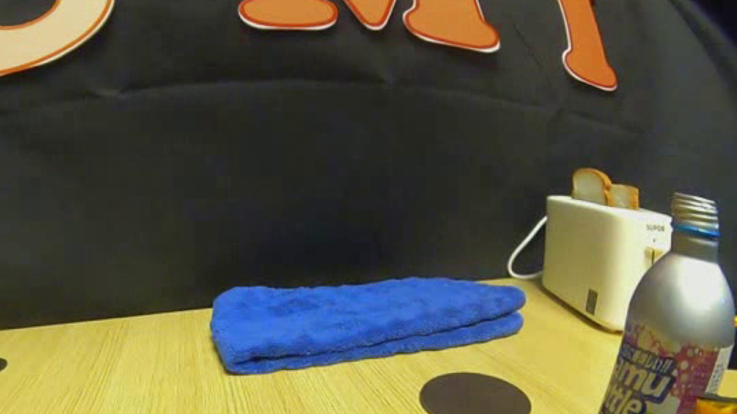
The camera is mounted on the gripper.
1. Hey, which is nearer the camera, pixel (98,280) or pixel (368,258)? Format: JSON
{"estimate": "pixel (98,280)"}
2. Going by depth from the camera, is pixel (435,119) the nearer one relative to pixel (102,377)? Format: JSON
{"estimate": false}
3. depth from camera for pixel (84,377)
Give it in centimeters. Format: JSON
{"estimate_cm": 33.3}
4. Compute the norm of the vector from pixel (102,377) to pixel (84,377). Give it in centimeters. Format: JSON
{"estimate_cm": 2.1}
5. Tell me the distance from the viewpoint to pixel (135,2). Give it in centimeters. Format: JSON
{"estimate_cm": 44.1}
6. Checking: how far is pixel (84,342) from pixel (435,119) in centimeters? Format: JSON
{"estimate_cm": 56.0}
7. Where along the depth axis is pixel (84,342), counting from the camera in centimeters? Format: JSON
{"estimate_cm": 41.7}
